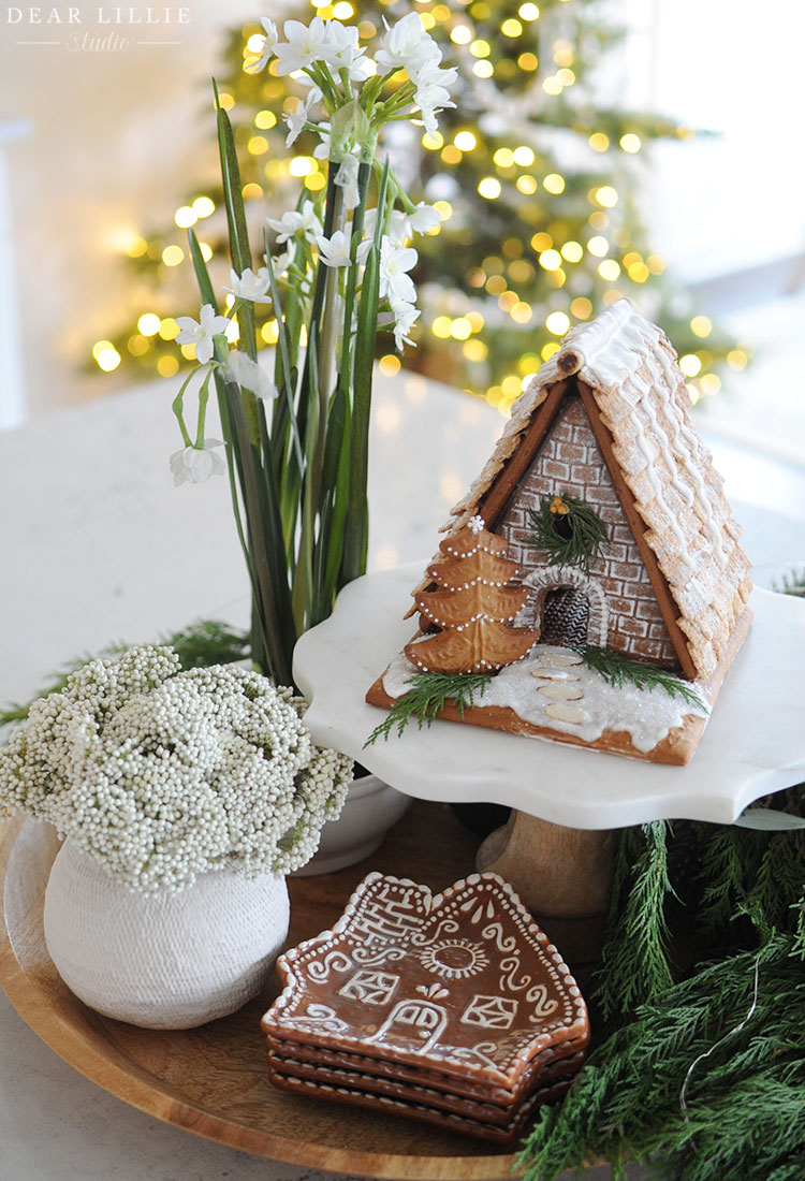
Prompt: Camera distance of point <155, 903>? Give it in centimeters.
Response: 96.6cm

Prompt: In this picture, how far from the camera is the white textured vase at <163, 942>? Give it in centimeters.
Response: 96.6cm

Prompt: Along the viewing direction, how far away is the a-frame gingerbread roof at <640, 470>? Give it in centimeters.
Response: 98.1cm

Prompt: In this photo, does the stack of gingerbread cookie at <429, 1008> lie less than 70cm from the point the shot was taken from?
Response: No

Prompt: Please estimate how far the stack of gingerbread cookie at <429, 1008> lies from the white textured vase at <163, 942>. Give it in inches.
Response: 5.6in

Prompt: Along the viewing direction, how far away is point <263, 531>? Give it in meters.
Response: 1.102m

